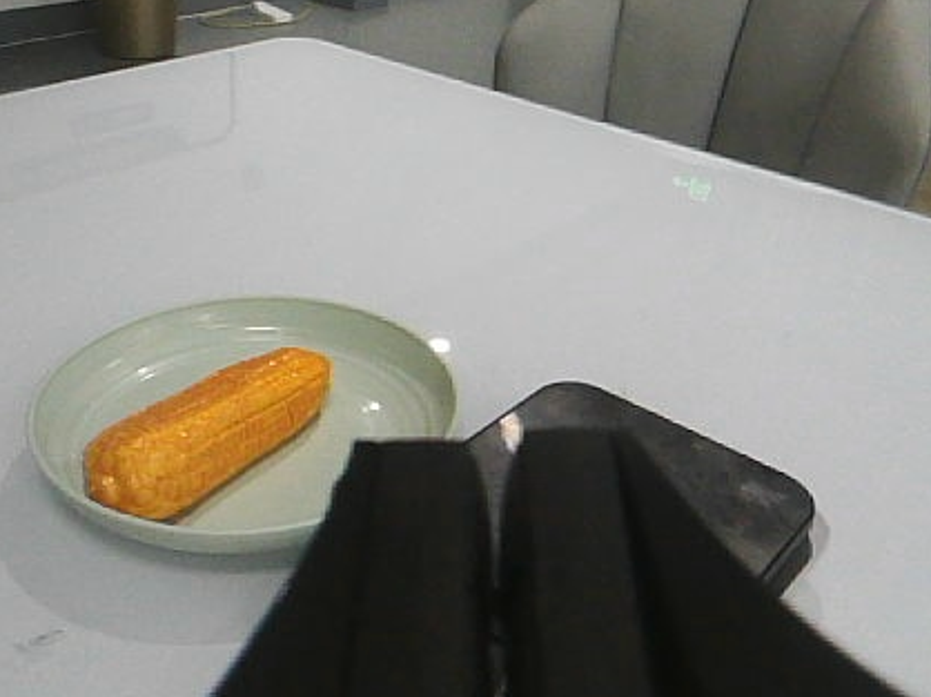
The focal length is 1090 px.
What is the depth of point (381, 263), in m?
0.723
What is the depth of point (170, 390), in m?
0.555
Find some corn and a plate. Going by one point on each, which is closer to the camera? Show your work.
Corn: pixel (152, 464), depth ≈ 44.9 cm
Plate: pixel (390, 390), depth ≈ 56.3 cm
Compare the depths: 44.9 < 56.3
Answer: corn
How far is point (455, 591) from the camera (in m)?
0.083
